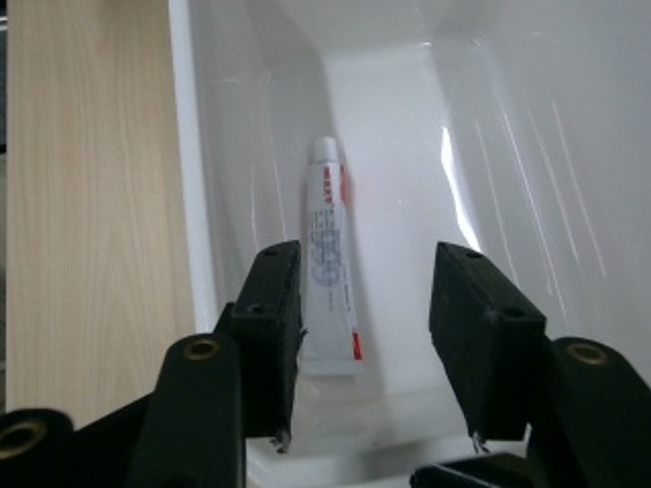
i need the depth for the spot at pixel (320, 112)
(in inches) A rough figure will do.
Roughly 11 inches from the viewpoint.

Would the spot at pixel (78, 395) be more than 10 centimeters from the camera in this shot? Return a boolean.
True

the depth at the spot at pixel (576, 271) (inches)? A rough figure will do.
The spot at pixel (576, 271) sits about 10 inches away.

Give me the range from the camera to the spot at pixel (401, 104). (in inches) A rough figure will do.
11 inches or so.

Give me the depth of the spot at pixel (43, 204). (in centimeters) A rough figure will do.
It's roughly 29 centimeters from the lens.

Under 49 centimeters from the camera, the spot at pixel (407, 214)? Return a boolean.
True

